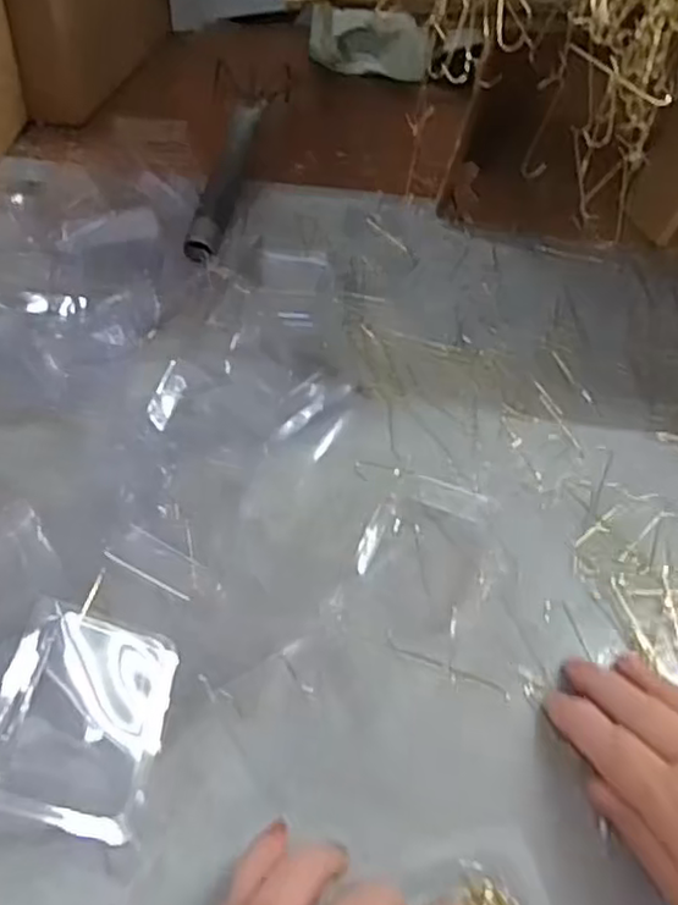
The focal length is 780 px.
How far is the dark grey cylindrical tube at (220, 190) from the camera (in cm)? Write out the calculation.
Opposite edges: (255, 99), (196, 262)
Physical size ≈ 14.5 cm
Size in the image = √((255 - 196)² + (262 - 99)²) = 173 px
Depth = focal length × physical size / size in the image = 780 × 14.5 / 173 = 65.4 cm
